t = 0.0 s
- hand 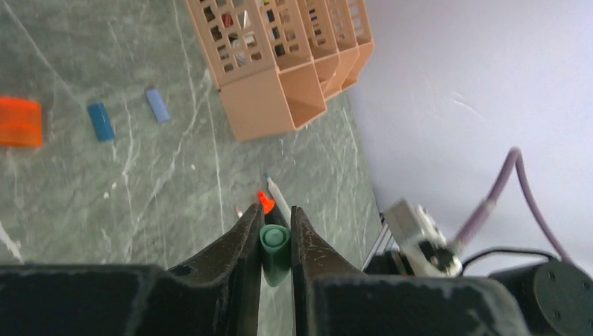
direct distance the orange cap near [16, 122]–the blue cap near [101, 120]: 5.7 cm
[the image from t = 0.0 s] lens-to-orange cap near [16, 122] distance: 21.0 cm
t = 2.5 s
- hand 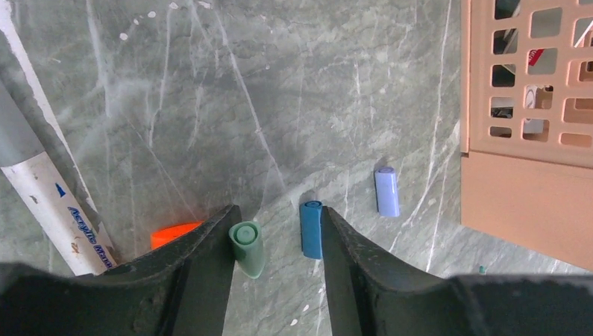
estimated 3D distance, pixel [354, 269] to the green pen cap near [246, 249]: 5.9 cm
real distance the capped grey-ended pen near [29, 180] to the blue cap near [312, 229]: 12.1 cm
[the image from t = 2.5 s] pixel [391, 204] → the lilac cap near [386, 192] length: 0.8 cm
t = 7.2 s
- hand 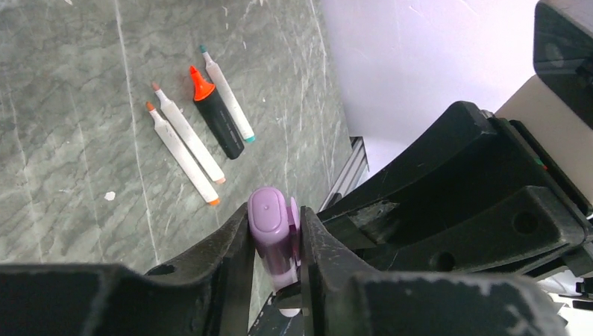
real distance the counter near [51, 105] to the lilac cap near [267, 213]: 17.1 cm
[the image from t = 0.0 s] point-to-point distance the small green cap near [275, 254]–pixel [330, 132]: 49.8 cm
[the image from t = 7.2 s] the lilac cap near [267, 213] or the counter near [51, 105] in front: the lilac cap
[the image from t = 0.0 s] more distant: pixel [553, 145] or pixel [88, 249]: pixel [553, 145]
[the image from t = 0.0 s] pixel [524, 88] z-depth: 57.1 cm
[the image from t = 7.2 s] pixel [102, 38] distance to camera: 22.6 cm
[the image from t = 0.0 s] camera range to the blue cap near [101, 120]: 26.0 cm
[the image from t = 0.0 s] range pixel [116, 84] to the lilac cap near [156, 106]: 3.7 cm
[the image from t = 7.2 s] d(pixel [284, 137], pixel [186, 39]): 18.7 cm
